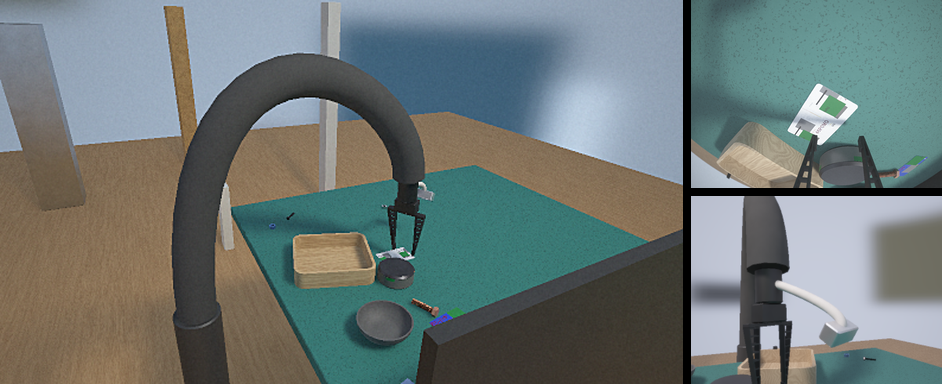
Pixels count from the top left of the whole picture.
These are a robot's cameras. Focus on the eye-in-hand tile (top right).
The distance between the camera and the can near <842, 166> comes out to 6 inches.
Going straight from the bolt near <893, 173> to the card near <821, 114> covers 9 inches.
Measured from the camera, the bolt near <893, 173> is 8 inches away.
